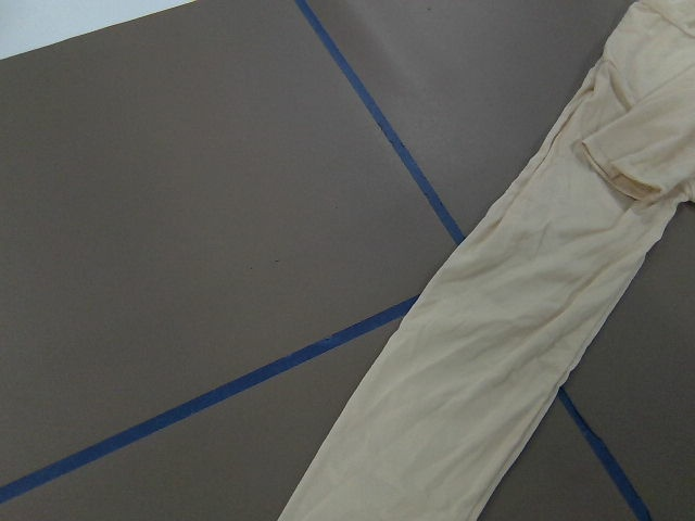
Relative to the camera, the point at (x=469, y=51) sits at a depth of 51.0 cm.
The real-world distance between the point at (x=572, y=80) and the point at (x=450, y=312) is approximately 28.3 cm.
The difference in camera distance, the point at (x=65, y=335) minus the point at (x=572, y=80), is -12.2 cm.
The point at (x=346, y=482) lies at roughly 33.2 cm from the camera.
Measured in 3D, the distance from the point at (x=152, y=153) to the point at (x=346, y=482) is 31.8 cm.
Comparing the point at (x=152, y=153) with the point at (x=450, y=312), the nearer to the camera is the point at (x=450, y=312).
